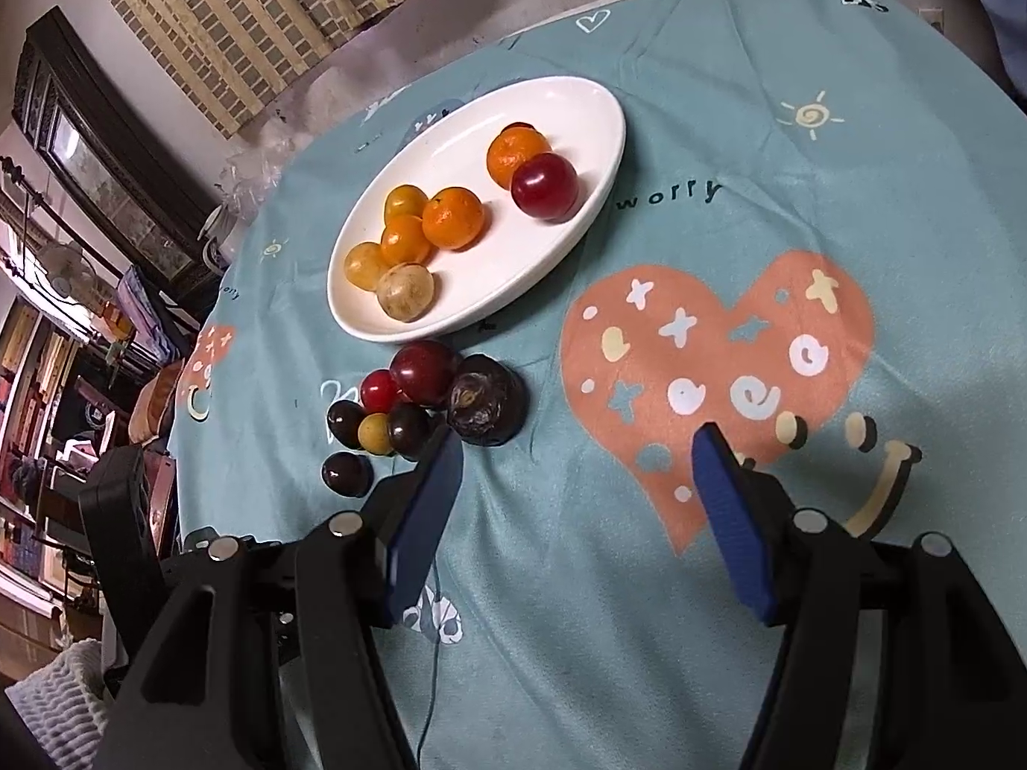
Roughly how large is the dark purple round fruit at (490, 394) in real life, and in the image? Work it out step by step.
Physical span ≈ 4.2 cm
Edge pixels: (474, 444), (501, 364)
Span in the image = √((501 - 474)² + (444 - 364)²) = 84 px
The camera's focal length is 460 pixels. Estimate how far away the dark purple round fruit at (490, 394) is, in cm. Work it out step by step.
Distance from the camera = focal length × physical span / span in the image = 460 × 4.2 / 84 = 23.0 cm
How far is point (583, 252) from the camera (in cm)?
26.7
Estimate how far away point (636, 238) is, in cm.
25.4
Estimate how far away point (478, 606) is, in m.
0.178
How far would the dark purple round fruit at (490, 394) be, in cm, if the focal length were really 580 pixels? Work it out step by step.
Distance from the camera = focal length × physical span / span in the image = 580 × 4.2 / 84 = 29.0 cm
